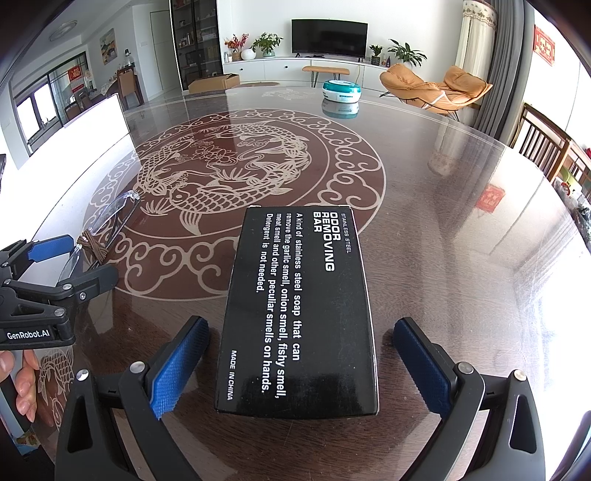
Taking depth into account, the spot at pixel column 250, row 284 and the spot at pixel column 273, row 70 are 3.062 m apart.
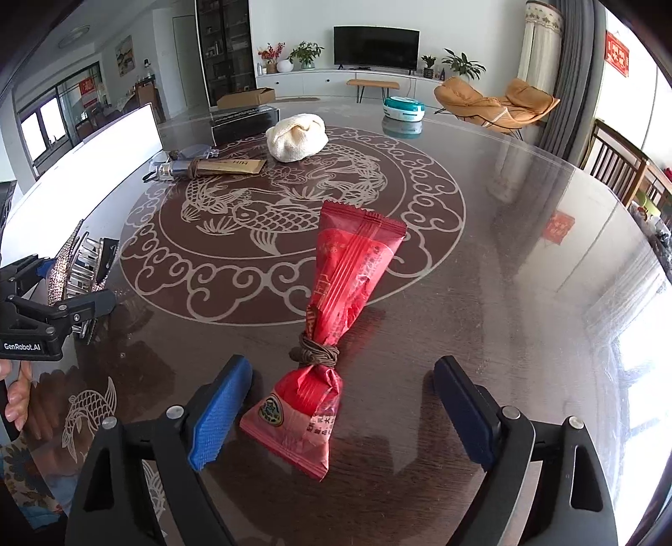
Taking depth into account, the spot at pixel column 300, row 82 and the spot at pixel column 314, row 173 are 2.950 m apart.
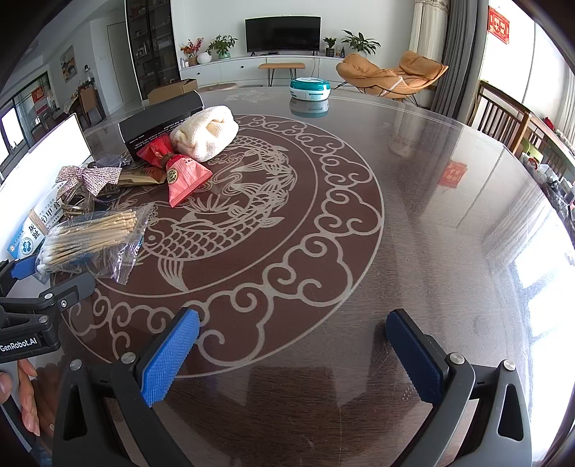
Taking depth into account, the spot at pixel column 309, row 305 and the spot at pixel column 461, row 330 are 0.105 m apart.
